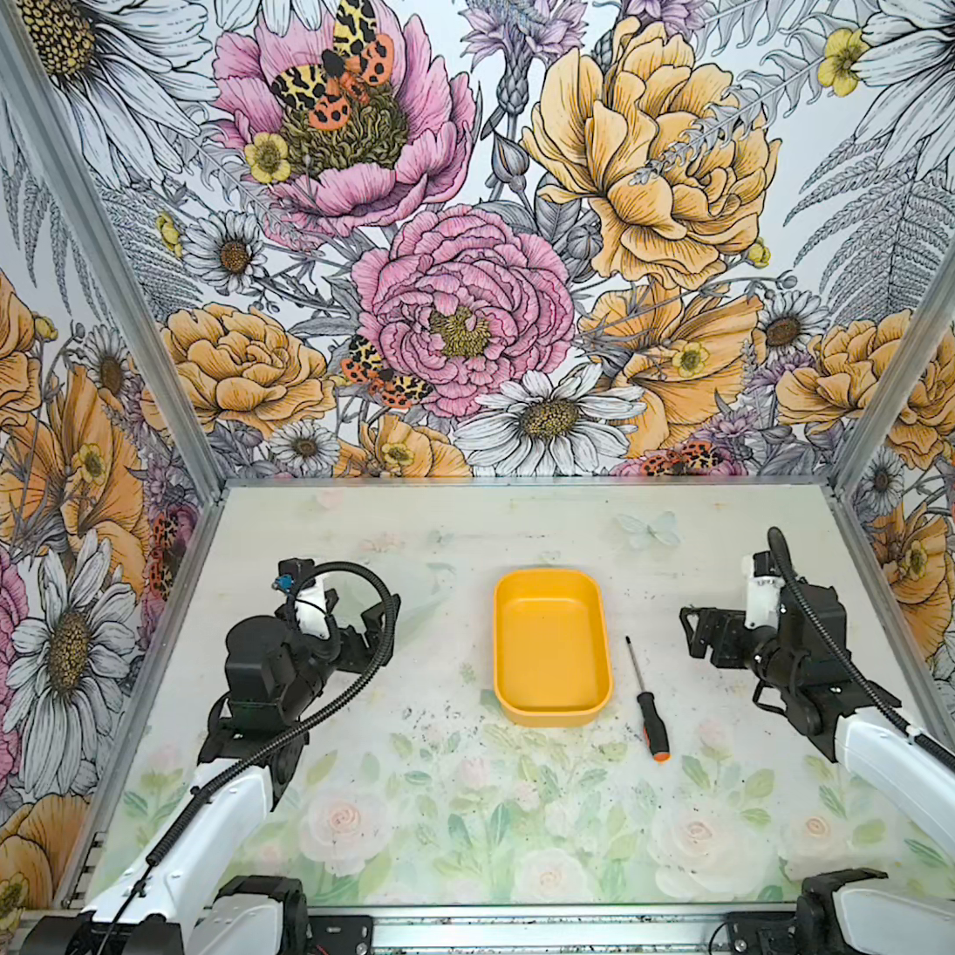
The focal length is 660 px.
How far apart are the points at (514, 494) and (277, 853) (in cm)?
71.0
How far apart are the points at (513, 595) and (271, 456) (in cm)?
55.6
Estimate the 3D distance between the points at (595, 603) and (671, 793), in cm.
28.2
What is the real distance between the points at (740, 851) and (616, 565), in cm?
46.6
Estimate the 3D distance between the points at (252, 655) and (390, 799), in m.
0.35
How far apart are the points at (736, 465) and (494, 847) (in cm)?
82.6
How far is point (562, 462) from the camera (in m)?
1.26
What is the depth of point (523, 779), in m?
0.89
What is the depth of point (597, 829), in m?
0.84
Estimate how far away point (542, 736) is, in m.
0.92
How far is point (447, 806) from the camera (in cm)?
86.2
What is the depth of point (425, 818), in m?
0.85
